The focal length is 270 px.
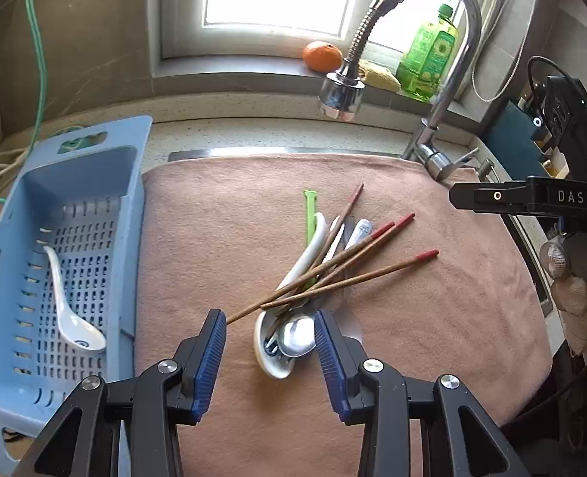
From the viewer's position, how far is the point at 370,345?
0.690ft

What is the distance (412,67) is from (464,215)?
0.35m

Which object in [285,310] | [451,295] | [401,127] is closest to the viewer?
[285,310]

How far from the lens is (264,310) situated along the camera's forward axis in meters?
0.20

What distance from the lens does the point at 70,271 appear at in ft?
0.68

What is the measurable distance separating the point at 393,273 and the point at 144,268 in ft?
0.79

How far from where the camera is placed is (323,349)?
96mm

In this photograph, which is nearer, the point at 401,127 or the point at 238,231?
the point at 238,231

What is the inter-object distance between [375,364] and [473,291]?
0.27 m

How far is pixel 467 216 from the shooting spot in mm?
339

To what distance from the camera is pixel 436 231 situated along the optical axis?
306 mm

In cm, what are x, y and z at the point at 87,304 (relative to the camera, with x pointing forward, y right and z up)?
(19.6, -20.1, -6.4)

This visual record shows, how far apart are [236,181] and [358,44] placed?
20.5cm

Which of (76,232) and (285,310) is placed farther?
(76,232)

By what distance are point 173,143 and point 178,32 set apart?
24.5 cm

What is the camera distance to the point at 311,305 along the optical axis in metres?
0.22

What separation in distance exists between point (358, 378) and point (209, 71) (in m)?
0.46

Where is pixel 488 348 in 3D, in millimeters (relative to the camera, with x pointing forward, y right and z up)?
(225, 229, -122)

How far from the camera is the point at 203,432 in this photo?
0.14 metres

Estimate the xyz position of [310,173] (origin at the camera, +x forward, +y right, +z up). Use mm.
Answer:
(316, 22, 79)

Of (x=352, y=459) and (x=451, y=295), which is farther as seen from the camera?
(x=451, y=295)

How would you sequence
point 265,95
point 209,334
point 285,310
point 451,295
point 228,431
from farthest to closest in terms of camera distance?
point 265,95
point 451,295
point 285,310
point 228,431
point 209,334

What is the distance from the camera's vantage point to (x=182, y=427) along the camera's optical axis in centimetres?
14.1
